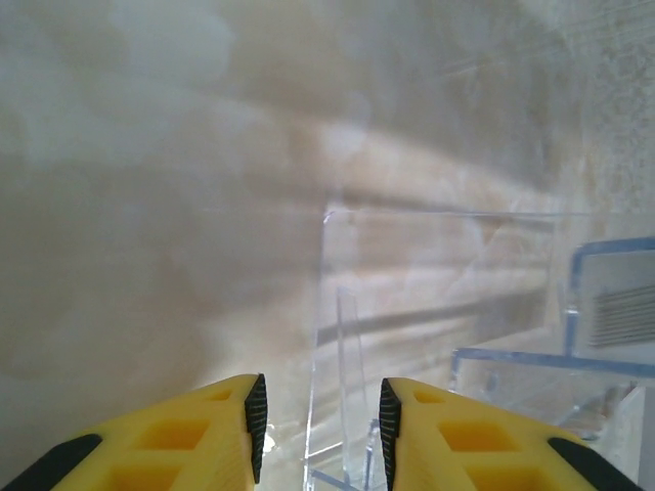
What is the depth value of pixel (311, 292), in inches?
In camera coordinates, pixel (311, 292) has a depth of 4.8 inches.
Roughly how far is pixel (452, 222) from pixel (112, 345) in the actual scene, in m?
A straight line from pixel (452, 222) to pixel (112, 345) would be 0.138 metres long.
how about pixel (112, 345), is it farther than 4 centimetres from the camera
Yes.
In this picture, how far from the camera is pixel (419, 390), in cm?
From the viewpoint of this photo, pixel (419, 390) is 8.2 centimetres away.
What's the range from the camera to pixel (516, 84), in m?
Seen from the camera, pixel (516, 84) lies at a depth of 0.204 metres.
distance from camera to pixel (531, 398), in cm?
Looking through the camera, pixel (531, 398) is about 25.7 centimetres away.
